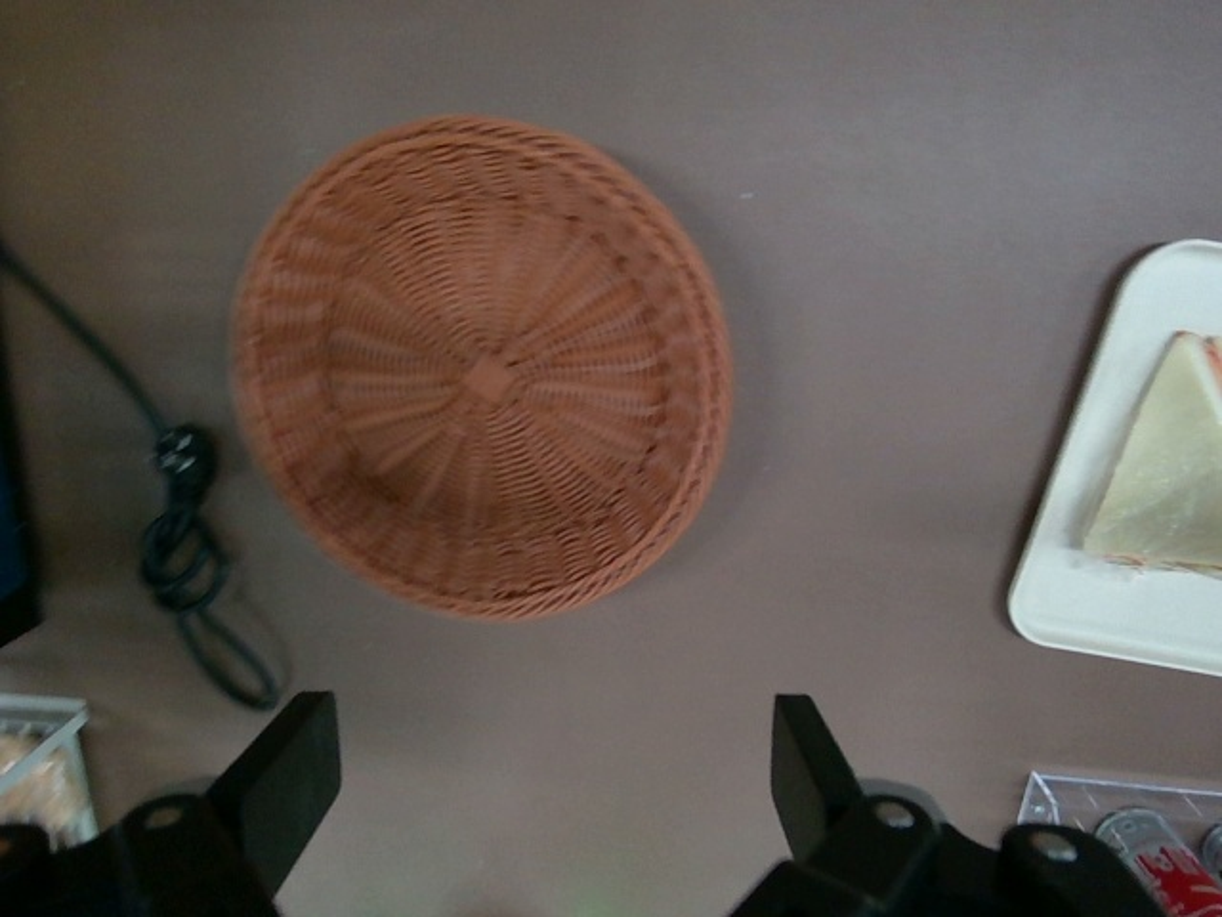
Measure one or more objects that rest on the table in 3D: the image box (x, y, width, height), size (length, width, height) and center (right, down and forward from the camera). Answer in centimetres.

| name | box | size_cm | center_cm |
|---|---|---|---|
| brown wicker basket | [235, 117, 496, 502] | [28.2, 27.8, 5.8] | [-7.6, -4.7, 45.0] |

